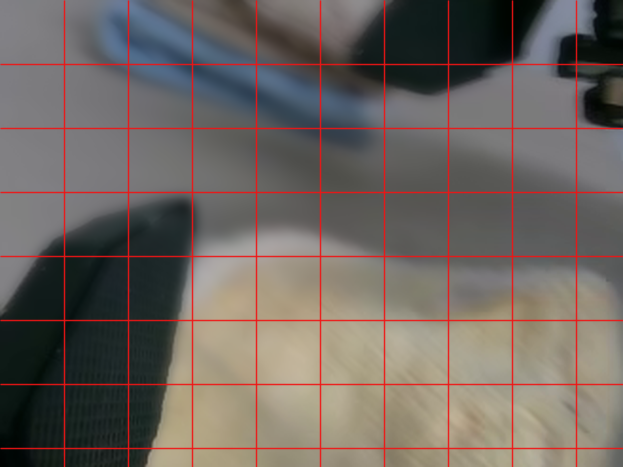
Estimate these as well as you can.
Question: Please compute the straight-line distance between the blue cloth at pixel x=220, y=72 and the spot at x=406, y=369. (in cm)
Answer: Approximately 20.0 cm

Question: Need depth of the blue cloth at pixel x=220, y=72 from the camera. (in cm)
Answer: Approximately 37.0 cm

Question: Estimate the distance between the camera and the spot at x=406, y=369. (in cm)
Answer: Approximately 22.8 cm

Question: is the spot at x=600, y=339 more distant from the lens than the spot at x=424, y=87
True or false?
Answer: True

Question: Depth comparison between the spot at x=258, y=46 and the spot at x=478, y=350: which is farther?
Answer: The spot at x=258, y=46

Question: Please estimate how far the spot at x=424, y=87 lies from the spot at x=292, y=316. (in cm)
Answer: Approximately 8.5 cm

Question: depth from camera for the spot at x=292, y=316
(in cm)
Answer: Approximately 23.6 cm

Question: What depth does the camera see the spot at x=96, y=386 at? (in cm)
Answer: Approximately 7.3 cm

